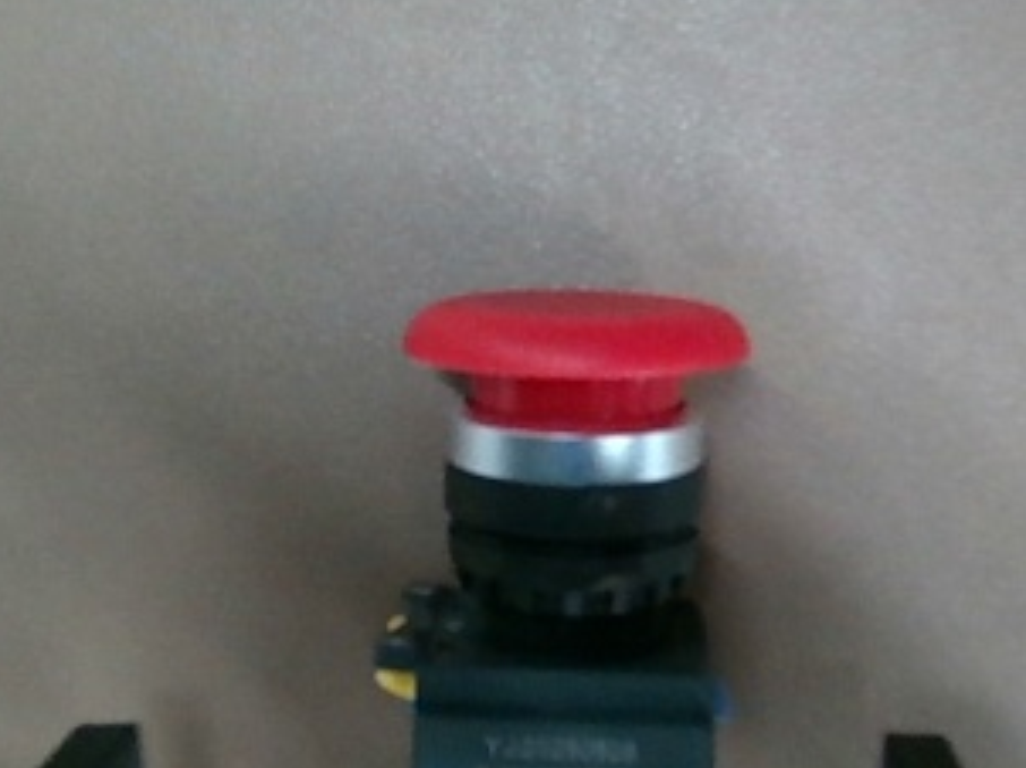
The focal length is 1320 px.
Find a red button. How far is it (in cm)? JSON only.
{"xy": [548, 358], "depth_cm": 13.3}
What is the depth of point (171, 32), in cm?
16.5
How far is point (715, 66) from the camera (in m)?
0.17
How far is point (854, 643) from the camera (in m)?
0.17
